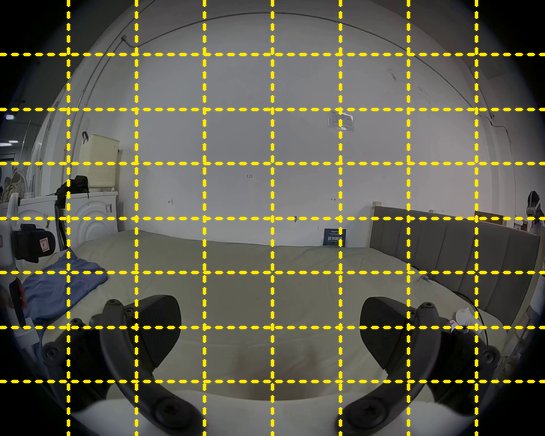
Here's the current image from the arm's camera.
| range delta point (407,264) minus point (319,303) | 0.157 meters |
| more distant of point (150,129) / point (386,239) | point (150,129) |
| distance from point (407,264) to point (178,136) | 1.718 meters |
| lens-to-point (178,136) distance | 1.030 meters |
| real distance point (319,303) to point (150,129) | 1.710 meters |
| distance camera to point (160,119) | 0.998 meters |
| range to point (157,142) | 1.031 meters |
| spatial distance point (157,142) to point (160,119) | 0.221 meters |
